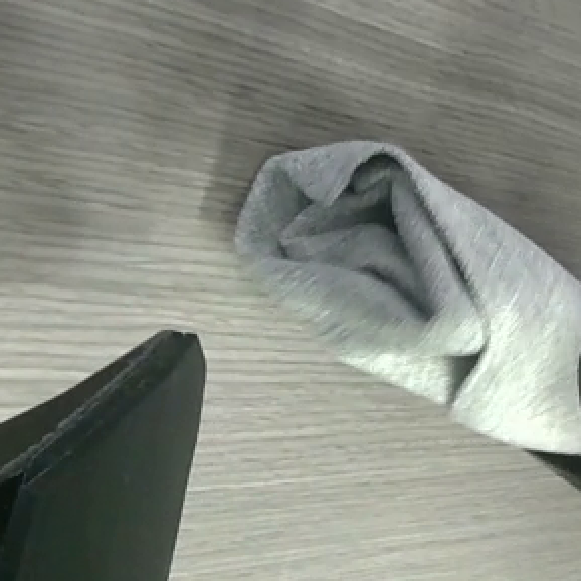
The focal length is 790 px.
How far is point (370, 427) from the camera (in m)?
0.234
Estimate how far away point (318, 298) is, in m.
0.187
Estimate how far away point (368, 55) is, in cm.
18.4
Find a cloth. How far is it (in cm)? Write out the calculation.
Pixel: (431, 296)
Endpoints: (378, 374), (490, 214)
Size in pixels = √((490 - 378)² + (374 - 214)²) = 195 px
Real size ≈ 4.6 cm
Depth = focal length × real size / size in pixels = 790 × 4.6 / 195 = 18.6 cm
